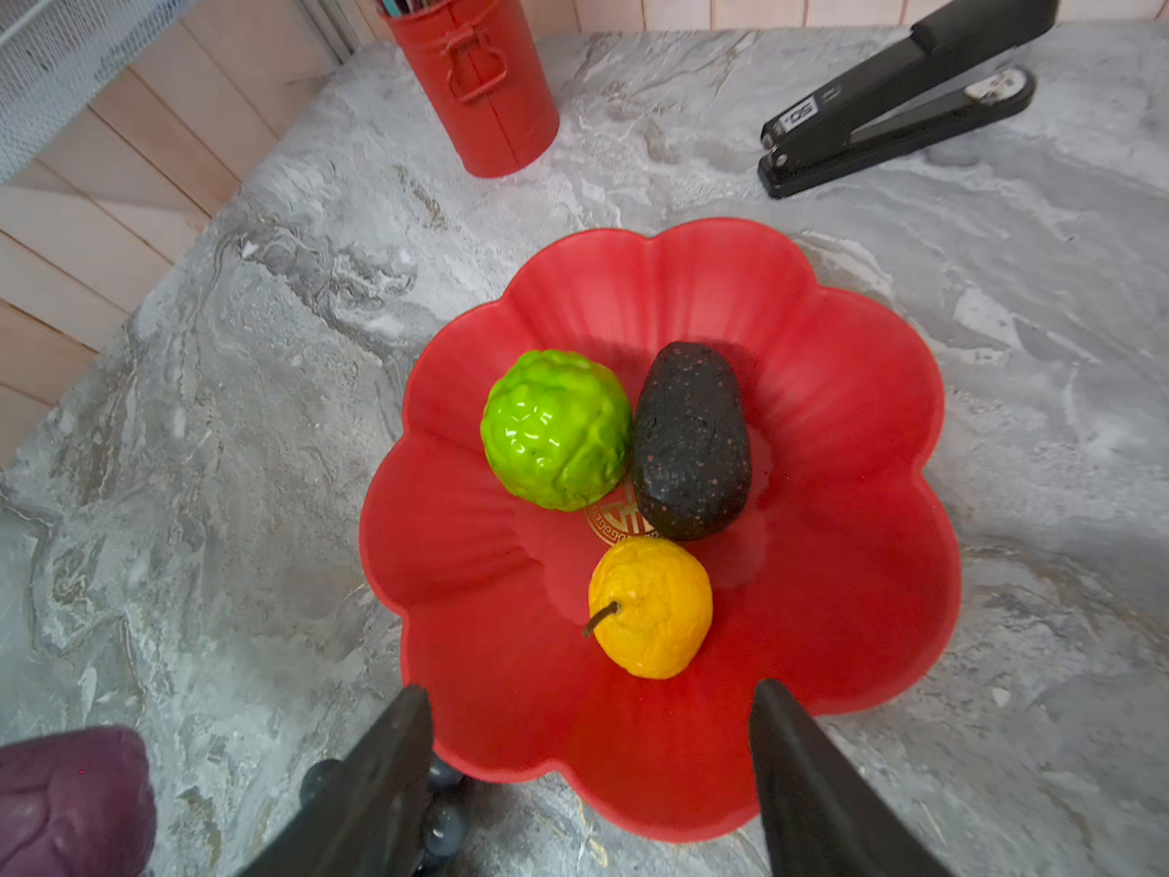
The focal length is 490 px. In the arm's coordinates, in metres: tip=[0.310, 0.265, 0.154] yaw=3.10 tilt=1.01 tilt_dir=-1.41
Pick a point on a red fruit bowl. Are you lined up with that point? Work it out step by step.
Red fruit bowl: pixel (834, 564)
Spot straight below the gripper: (671, 714)
Error right in the image ~ 0.069 m
Error up in the image ~ 0.049 m
Image right, in the arm's axes = (cos(yaw), sin(yaw)) = (cos(3.10), sin(3.10)) = (-0.999, 0.042)
Image up, in the arm's axes = (-sin(yaw), cos(yaw)) = (-0.042, -0.999)
Move = error right * image right + error up * image up = 0.069 * (-0.999, 0.042) + 0.049 * (-0.042, -0.999) = (-0.071, -0.046) m
New position = tip + move = (0.310, 0.265) + (-0.071, -0.046) = (0.239, 0.219) m
Length of the move = sqrt((-0.071)**2 + (-0.046)**2) = 0.085 m
Lined up (within 0.02 m)? 0.085 >= 0.02, so no
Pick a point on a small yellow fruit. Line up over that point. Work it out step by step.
Small yellow fruit: pixel (649, 576)
Spot straight below the gripper: (671, 714)
Error right in the image ~ -0.001 m
Error up in the image ~ 0.042 m
Image right, in the arm's axes = (cos(yaw), sin(yaw)) = (cos(3.10), sin(3.10)) = (-0.999, 0.042)
Image up, in the arm's axes = (-sin(yaw), cos(yaw)) = (-0.042, -0.999)
Move = error right * image right + error up * image up = -0.001 * (-0.999, 0.042) + 0.042 * (-0.042, -0.999) = (-0.001, -0.042) m
New position = tip + move = (0.310, 0.265) + (-0.001, -0.042) = (0.309, 0.223) m
Length of the move = sqrt((-0.001)**2 + (-0.042)**2) = 0.042 m
Lined up before moving (within 0.02 m)? 0.042 >= 0.02, so no
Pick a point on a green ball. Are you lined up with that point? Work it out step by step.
Green ball: pixel (557, 422)
Spot straight below the gripper: (671, 714)
Error right in the image ~ -0.033 m
Error up in the image ~ 0.103 m
Image right, in the arm's axes = (cos(yaw), sin(yaw)) = (cos(3.10), sin(3.10)) = (-0.999, 0.042)
Image up, in the arm's axes = (-sin(yaw), cos(yaw)) = (-0.042, -0.999)
Move = error right * image right + error up * image up = -0.033 * (-0.999, 0.042) + 0.103 * (-0.042, -0.999) = (0.029, -0.104) m
New position = tip + move = (0.310, 0.265) + (0.029, -0.104) = (0.339, 0.161) m
Length of the move = sqrt(0.029**2 + (-0.104)**2) = 0.108 m
Lined up (within 0.02 m)? 0.108 >= 0.02, so no
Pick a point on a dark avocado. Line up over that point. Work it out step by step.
Dark avocado: pixel (688, 430)
Spot straight below the gripper: (671, 714)
Error right in the image ~ 0.020 m
Error up in the image ~ 0.096 m
Image right, in the arm's axes = (cos(yaw), sin(yaw)) = (cos(3.10), sin(3.10)) = (-0.999, 0.042)
Image up, in the arm's axes = (-sin(yaw), cos(yaw)) = (-0.042, -0.999)
Move = error right * image right + error up * image up = 0.020 * (-0.999, 0.042) + 0.096 * (-0.042, -0.999) = (-0.024, -0.095) m
New position = tip + move = (0.310, 0.265) + (-0.024, -0.095) = (0.286, 0.170) m
Length of the move = sqrt((-0.024)**2 + (-0.095)**2) = 0.098 m
Lined up before moving (within 0.02 m)? 0.098 >= 0.02, so no
